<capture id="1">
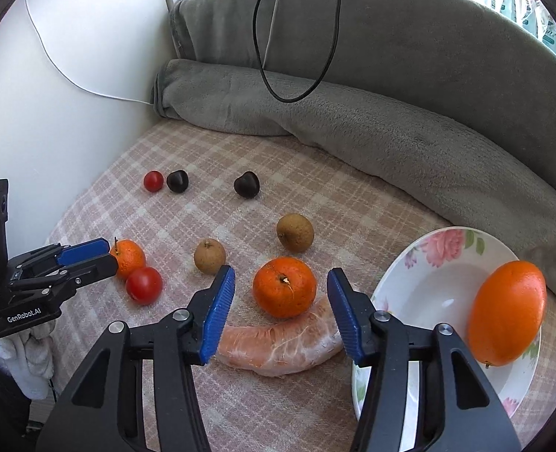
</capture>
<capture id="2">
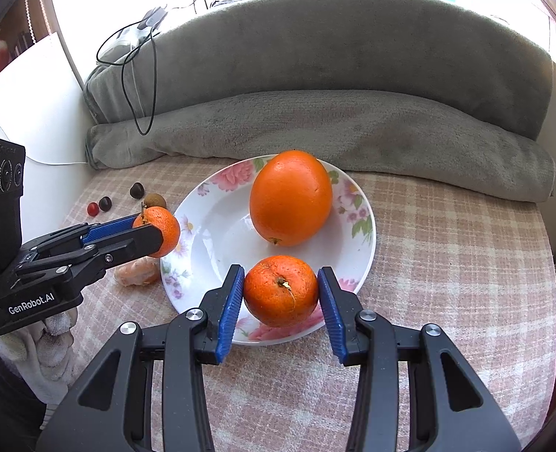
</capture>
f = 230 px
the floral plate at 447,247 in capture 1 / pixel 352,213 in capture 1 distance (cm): 8.7
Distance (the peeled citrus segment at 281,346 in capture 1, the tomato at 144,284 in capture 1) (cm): 11.1
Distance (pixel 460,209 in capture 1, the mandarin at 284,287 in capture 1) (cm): 16.8
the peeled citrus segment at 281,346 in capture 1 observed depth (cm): 12.1
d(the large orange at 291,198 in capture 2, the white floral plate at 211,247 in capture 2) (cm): 9.6
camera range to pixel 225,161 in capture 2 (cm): 29.5
